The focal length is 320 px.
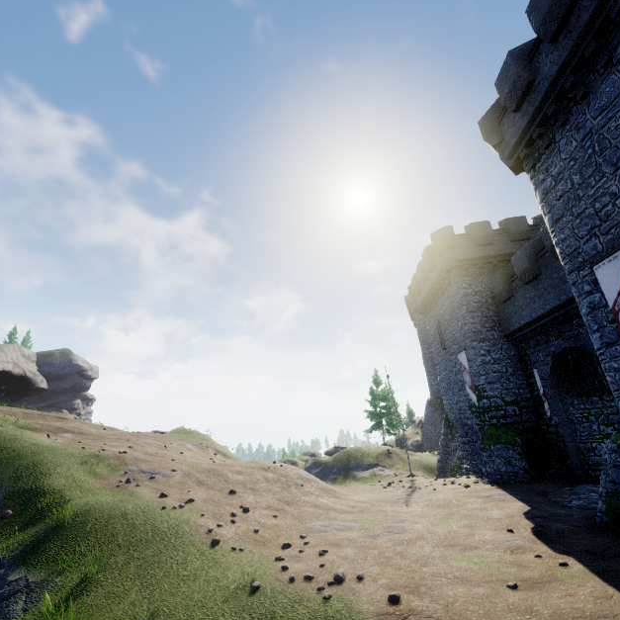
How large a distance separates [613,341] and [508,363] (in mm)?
11272

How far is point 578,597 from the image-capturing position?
6358 millimetres

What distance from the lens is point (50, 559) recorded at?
30.7ft

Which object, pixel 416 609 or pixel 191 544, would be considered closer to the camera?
pixel 416 609

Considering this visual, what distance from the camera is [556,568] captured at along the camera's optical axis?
7.63 metres

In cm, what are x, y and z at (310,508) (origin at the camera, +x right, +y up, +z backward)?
(2, -902, -1427)

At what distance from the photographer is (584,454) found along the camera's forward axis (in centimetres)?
1648

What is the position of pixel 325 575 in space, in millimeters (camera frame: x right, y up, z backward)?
(432, -7085, -8389)

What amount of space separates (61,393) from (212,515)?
269 ft

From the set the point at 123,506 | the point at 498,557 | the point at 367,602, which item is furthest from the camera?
the point at 123,506

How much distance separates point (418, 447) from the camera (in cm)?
4609

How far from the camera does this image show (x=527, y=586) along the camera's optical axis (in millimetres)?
6928

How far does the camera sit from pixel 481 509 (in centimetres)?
1292

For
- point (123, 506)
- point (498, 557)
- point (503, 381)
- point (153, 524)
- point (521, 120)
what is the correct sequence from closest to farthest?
point (498, 557) → point (153, 524) → point (123, 506) → point (521, 120) → point (503, 381)

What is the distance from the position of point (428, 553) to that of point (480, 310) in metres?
17.1

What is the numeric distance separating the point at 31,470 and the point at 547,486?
24.5 m

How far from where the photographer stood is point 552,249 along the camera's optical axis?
50.0ft

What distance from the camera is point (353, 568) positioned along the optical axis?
28.2 ft

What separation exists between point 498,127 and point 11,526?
83.2ft

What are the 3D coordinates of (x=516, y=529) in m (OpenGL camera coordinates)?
(6.86, -7.28, -10.36)

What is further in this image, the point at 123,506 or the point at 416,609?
the point at 123,506

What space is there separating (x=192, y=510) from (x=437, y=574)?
9.04 metres
